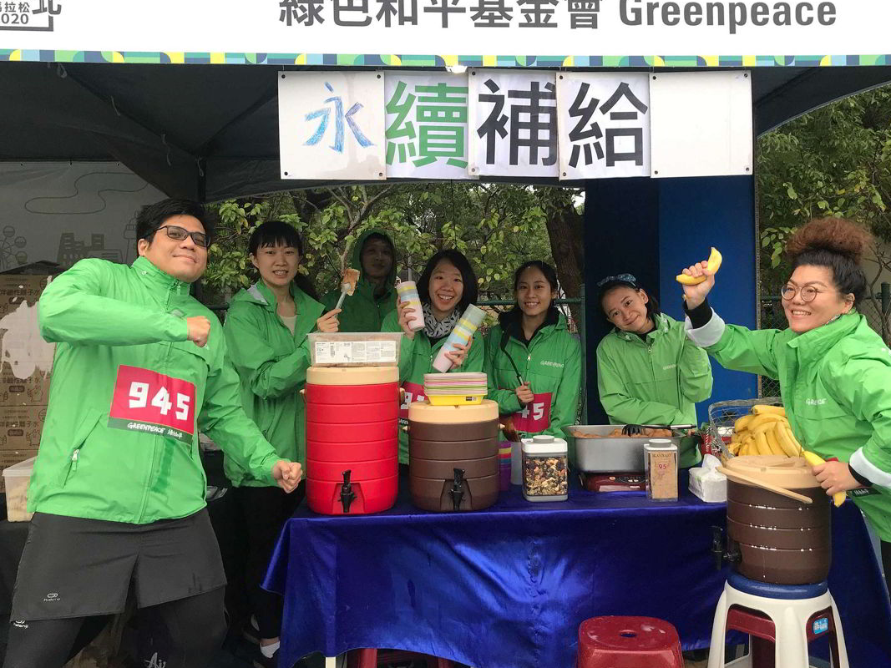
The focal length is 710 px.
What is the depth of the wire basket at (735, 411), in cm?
295.5
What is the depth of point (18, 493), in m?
2.72
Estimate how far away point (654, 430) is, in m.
2.81
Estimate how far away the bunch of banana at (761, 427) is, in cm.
251.4
